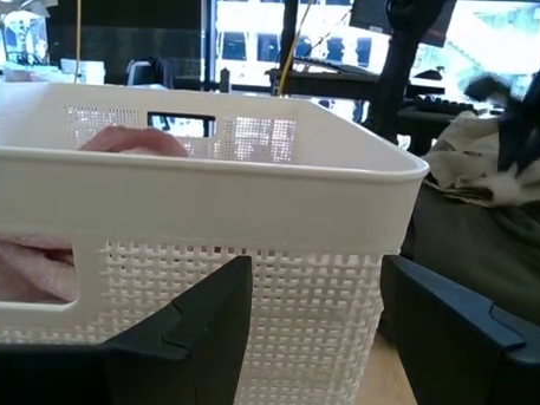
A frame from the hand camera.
The depth of point (x=362, y=118) minus the depth of point (x=272, y=252) comes out to 100.4 centimeters.
The straight-line distance between point (x=365, y=200) and point (x=272, y=252) is 3.3 centimeters.
Comparing how far point (x=469, y=34) and point (x=365, y=200) are from the camera, the nearer is point (x=365, y=200).
The depth of point (x=345, y=363) is 14.7 centimeters.
